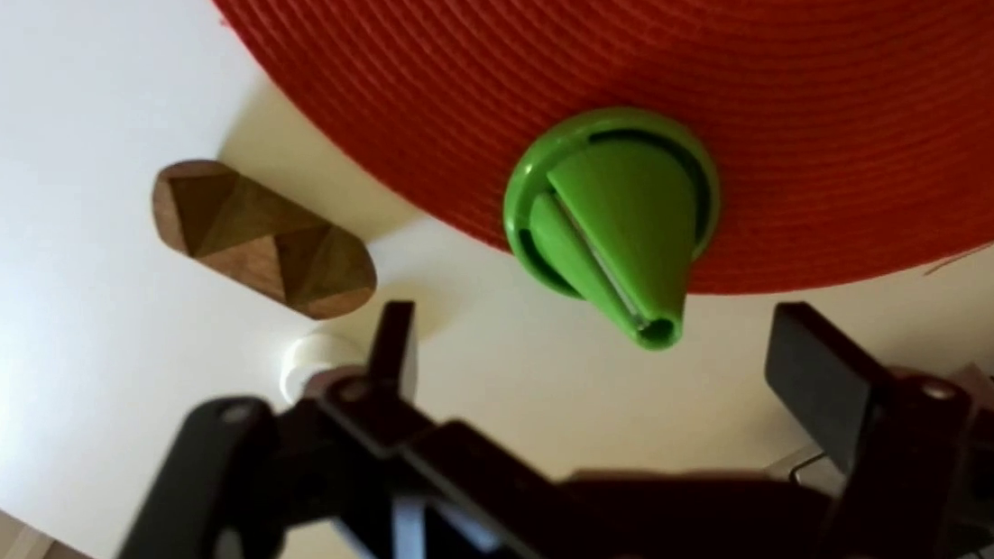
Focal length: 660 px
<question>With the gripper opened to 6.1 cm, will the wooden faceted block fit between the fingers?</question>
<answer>Yes</answer>
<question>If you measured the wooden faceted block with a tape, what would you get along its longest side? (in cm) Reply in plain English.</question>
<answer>7.4 cm or so.</answer>
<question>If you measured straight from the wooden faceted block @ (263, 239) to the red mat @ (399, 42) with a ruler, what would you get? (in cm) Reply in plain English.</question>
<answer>Estimated: 7.4 cm.</answer>
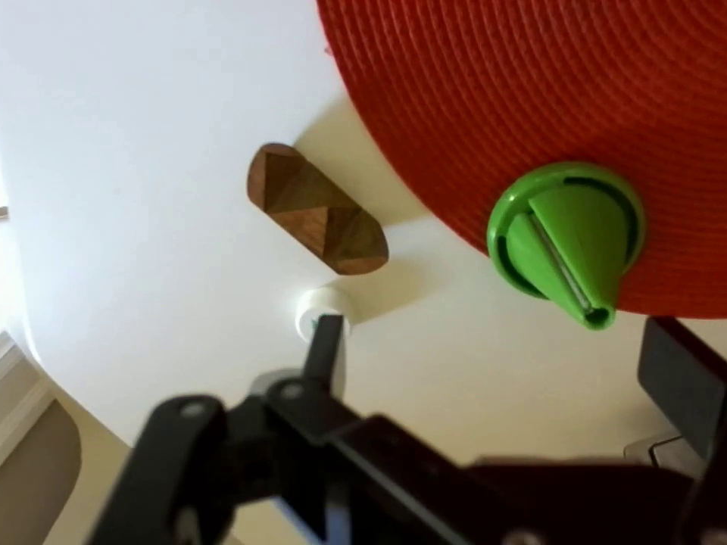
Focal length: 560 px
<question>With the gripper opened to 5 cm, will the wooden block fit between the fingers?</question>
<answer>Yes</answer>
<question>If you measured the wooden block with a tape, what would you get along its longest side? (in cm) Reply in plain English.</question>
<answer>7.4 cm or so.</answer>
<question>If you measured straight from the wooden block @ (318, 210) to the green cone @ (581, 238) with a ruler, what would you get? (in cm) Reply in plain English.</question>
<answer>Estimated: 11.0 cm.</answer>
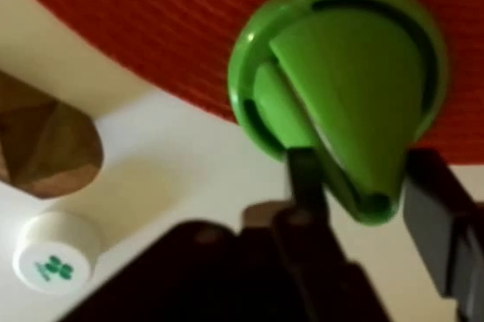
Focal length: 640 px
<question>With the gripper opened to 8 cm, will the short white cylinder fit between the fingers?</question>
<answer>Yes</answer>
